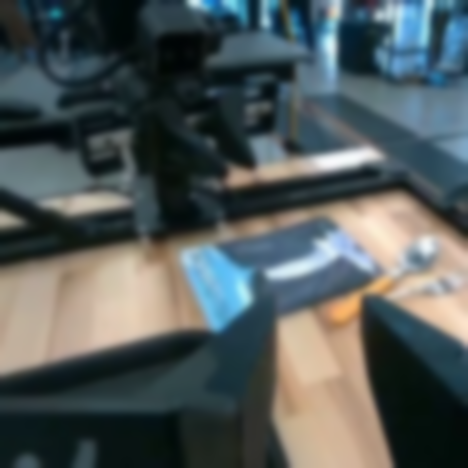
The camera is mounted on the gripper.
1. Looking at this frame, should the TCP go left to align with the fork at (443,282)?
Nope
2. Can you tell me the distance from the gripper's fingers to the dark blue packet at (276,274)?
395 millimetres in a straight line.
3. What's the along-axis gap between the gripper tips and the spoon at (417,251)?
Roughly 378 millimetres ahead of the tips.
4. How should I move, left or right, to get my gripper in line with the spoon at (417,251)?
Confirmed: right.
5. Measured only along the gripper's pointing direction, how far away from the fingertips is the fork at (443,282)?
That'd be 341 millimetres.
